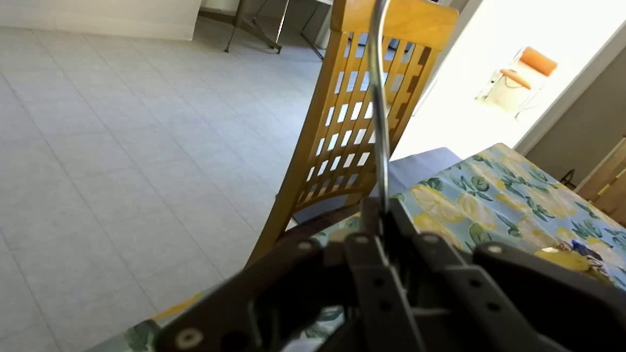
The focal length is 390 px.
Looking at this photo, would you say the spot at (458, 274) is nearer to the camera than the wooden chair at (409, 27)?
yes

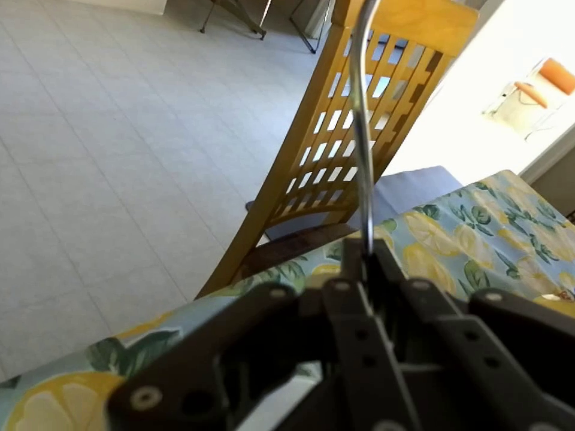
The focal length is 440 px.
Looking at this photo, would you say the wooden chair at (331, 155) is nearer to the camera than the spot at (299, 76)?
yes

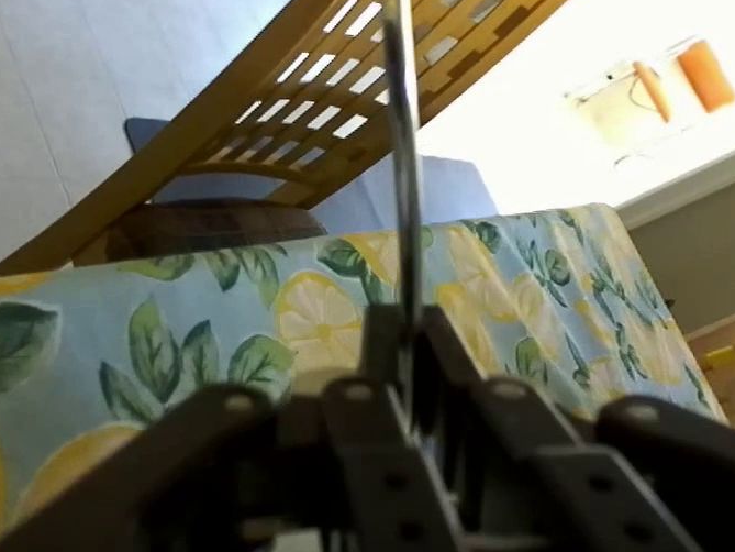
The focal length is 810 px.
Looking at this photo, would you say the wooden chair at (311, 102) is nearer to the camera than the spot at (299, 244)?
no

